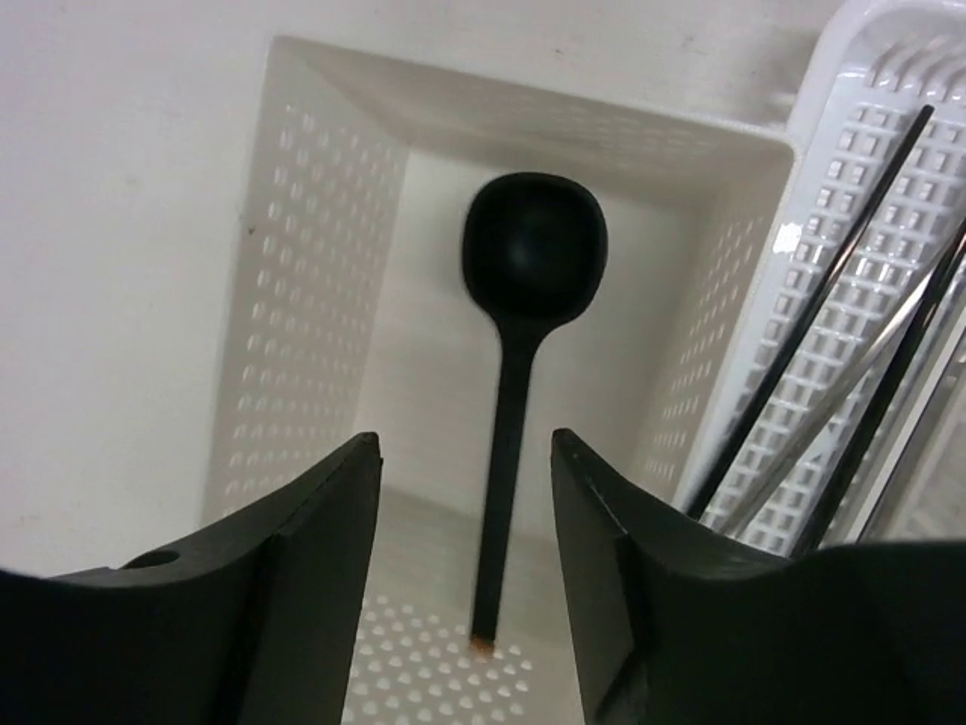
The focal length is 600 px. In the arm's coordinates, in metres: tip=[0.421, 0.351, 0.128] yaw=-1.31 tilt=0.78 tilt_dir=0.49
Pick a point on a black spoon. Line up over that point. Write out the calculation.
Black spoon: at (535, 234)
Where the gripper would land: (519, 391)
Gap right in the picture ~ 0.011 m
Gap up in the picture ~ 0.055 m
Picture right, in the arm's axes = (cos(yaw), sin(yaw)) = (cos(-1.31), sin(-1.31)) = (0.258, -0.966)
Picture up, in the arm's axes = (-sin(yaw), cos(yaw)) = (0.966, 0.258)
Move = gap right * picture right + gap up * picture up = 0.011 * (0.258, -0.966) + 0.055 * (0.966, 0.258) = (0.056, 0.004) m
Goal = tip + move = (0.421, 0.351) + (0.056, 0.004) = (0.477, 0.355) m
Length of the move = sqrt(0.056**2 + 0.004**2) = 0.056 m
Already lined up (within 0.02 m)? 0.056 >= 0.02, so no
